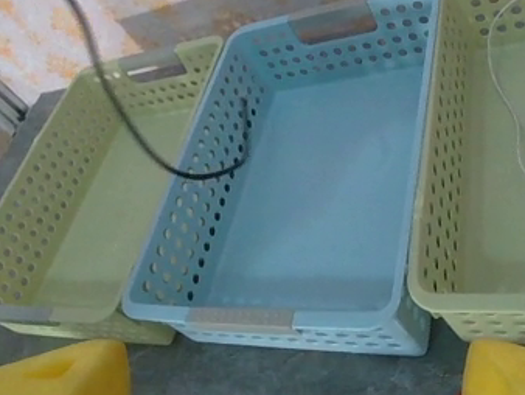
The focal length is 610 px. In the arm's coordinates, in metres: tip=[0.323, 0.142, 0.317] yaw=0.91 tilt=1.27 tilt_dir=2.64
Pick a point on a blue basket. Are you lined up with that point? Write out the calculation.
Blue basket: at (336, 190)
Spot straight below the gripper: below the picture
Gap right in the picture ≈ -0.107 m
Gap up in the picture ≈ 0.289 m
Picture right, in the arm's axes = (cos(yaw), sin(yaw)) = (cos(0.91), sin(0.91)) = (0.614, 0.790)
Picture up, in the arm's axes = (-sin(yaw), cos(yaw)) = (-0.790, 0.614)
Move = gap right * picture right + gap up * picture up = -0.107 * (0.614, 0.790) + 0.289 * (-0.790, 0.614) = (-0.294, 0.093) m
New position = tip + move = (0.323, 0.142) + (-0.294, 0.093) = (0.029, 0.235) m
Distance to move = sqrt((-0.294)^2 + 0.093^2) = 0.308 m
Lined up (within 0.02 m)? 0.308 >= 0.02, so no
